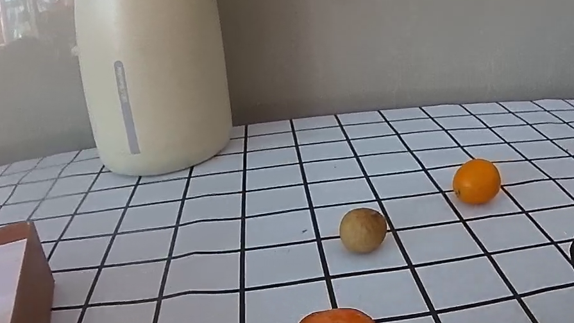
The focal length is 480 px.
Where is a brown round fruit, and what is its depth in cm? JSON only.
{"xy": [363, 231], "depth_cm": 26.8}
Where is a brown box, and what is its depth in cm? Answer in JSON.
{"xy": [25, 294], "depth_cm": 19.7}
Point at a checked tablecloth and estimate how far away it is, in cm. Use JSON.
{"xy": [533, 140], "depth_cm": 42.2}
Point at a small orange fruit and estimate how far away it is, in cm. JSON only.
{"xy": [476, 182], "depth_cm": 31.0}
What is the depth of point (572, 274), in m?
0.25
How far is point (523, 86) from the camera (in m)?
0.55
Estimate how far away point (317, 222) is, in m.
0.31
